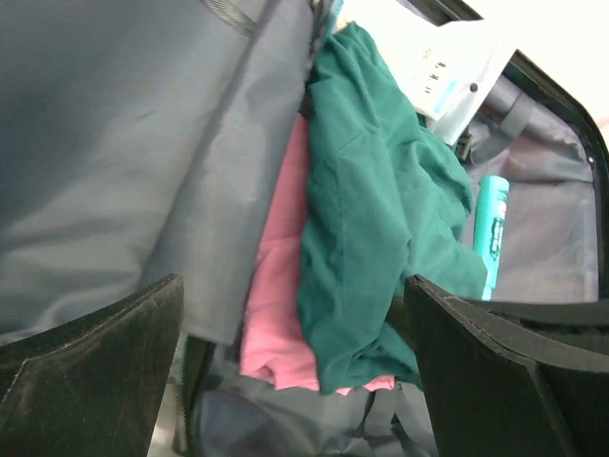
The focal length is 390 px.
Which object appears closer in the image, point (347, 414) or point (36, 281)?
point (36, 281)

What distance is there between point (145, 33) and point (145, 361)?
159 mm

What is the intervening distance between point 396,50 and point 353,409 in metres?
0.31

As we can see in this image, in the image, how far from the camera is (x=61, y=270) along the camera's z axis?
0.627 ft

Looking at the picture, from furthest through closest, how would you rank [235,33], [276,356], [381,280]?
[276,356], [235,33], [381,280]

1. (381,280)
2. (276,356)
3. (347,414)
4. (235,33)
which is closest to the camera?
(381,280)

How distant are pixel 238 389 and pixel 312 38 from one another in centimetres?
25.6

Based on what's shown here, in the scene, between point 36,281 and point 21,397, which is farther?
point 36,281

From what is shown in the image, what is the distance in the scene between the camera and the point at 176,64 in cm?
20.1

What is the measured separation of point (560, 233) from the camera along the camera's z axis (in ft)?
1.45

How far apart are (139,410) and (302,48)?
0.21 metres

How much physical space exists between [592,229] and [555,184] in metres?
0.07

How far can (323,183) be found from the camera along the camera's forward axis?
8.73 inches

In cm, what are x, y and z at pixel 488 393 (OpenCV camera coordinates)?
(3.9, 3.5, 7.9)

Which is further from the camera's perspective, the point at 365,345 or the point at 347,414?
the point at 347,414

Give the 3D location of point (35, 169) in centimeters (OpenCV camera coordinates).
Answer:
(-11.9, -2.6, 17.2)

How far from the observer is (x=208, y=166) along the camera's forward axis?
201mm

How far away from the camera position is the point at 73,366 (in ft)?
0.26

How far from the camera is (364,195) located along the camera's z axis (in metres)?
0.20

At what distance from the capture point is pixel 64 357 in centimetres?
7.7

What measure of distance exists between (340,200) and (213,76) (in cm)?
9.6

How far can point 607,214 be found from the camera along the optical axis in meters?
0.43

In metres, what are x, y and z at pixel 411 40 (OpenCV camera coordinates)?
(0.092, -0.161, 0.331)
